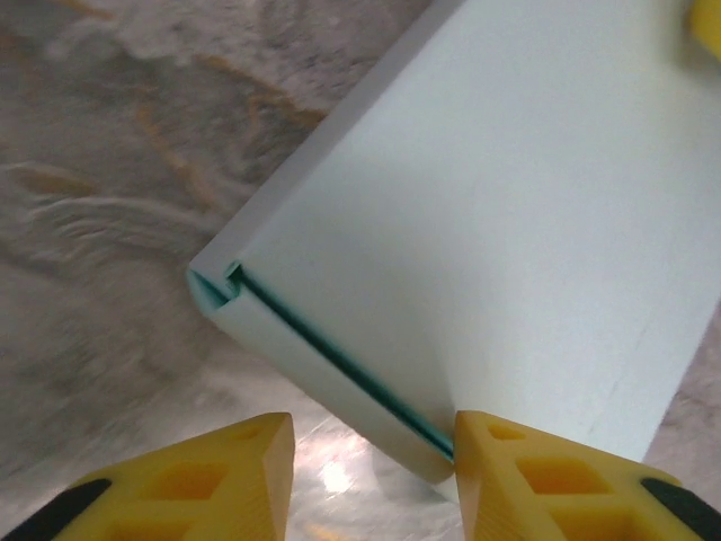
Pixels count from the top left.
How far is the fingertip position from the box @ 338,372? approximately 1.7 cm
